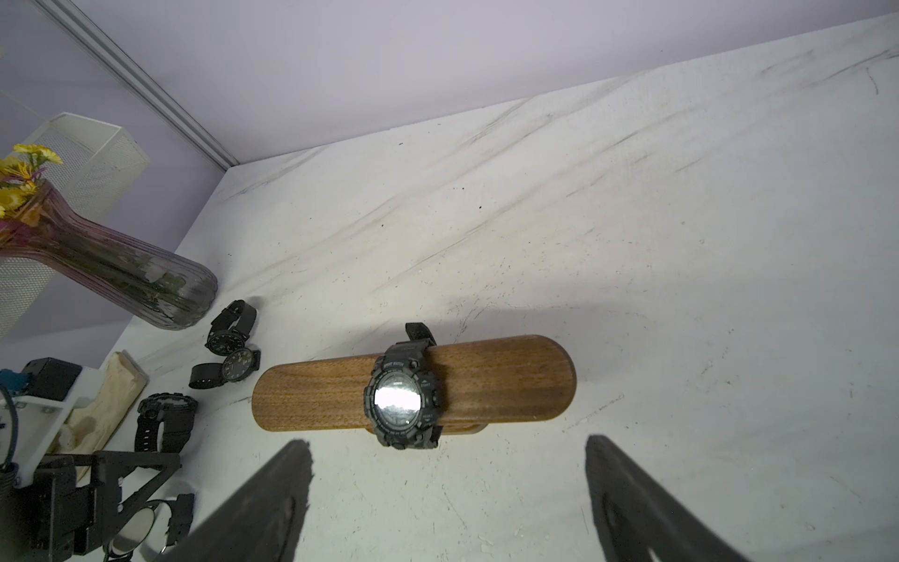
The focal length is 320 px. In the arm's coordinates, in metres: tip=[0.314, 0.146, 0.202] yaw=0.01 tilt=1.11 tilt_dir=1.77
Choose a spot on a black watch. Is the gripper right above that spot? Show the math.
Black watch: at (220, 340)
Spot straight below the gripper: (533, 488)
Error right in the picture ≈ -0.367 m
Error up in the picture ≈ 0.151 m
Picture right, in the arm's axes = (cos(yaw), sin(yaw)) = (cos(0.01), sin(0.01)) = (1.000, 0.010)
Picture up, in the arm's axes = (-sin(yaw), cos(yaw)) = (-0.010, 1.000)
Move = error right × picture right + error up × picture up = -0.367 × (1.000, 0.010) + 0.151 × (-0.010, 1.000) = (-0.369, 0.147) m
Target = tip + move = (0.314, 0.146) + (-0.369, 0.147) = (-0.055, 0.293) m
Length of the move = √((-0.369)² + 0.147²) = 0.397 m
Lined up (within 0.02 m)? 0.397 ≥ 0.02, so no
